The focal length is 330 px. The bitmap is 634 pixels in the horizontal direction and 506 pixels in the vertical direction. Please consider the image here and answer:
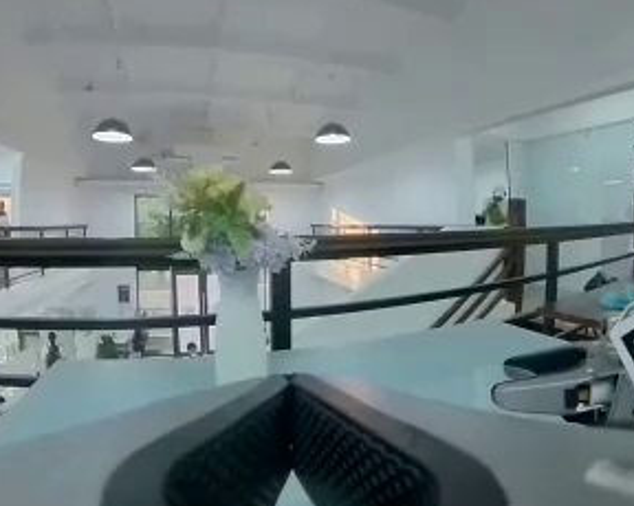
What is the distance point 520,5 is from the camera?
272.3cm

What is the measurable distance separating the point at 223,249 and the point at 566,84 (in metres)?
3.650

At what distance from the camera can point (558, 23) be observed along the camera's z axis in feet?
8.000

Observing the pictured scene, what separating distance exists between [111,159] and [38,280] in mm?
2695

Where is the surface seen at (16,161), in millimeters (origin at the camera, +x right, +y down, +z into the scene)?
(-4777, -1347, 3955)

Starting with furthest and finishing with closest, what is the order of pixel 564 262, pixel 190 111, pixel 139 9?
pixel 190 111, pixel 564 262, pixel 139 9

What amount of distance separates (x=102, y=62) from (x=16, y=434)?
206.09 inches

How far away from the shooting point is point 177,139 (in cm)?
571.7

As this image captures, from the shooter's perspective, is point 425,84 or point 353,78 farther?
point 353,78

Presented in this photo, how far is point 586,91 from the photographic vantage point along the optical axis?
2403 millimetres

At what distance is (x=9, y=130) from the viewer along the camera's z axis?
3.564 m

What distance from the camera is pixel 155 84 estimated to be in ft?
14.634

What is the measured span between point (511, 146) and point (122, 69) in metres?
6.124

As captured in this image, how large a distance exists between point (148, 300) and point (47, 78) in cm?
524.5

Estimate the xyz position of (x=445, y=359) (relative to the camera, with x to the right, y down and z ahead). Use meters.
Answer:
(0.300, 0.251, 0.752)

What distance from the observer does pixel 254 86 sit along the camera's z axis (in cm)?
506.8

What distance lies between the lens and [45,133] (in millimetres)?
4303

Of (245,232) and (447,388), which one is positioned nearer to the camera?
(245,232)

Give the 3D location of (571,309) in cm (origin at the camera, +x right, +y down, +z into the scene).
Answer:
(106.4, 25.7, 123.7)

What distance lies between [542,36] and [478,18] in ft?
3.138

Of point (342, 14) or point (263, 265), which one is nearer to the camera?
point (263, 265)

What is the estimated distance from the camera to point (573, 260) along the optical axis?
384.8 cm

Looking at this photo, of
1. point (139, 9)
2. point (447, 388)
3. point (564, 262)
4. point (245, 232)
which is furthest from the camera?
point (564, 262)
